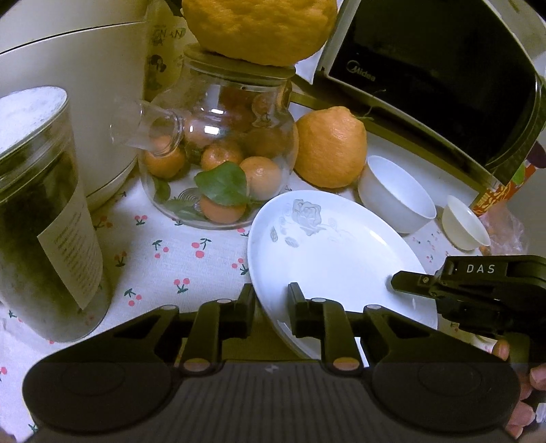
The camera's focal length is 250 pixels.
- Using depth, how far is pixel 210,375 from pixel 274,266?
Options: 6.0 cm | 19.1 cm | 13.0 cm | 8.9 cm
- 13.0 cm
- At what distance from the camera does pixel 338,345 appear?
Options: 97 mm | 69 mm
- 69 mm
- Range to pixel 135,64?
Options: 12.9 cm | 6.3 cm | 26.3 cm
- 12.9 cm
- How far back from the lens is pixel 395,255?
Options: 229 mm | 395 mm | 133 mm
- 229 mm
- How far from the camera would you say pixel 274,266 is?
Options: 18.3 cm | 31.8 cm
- 18.3 cm
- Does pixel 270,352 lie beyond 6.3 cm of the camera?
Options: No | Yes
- Yes
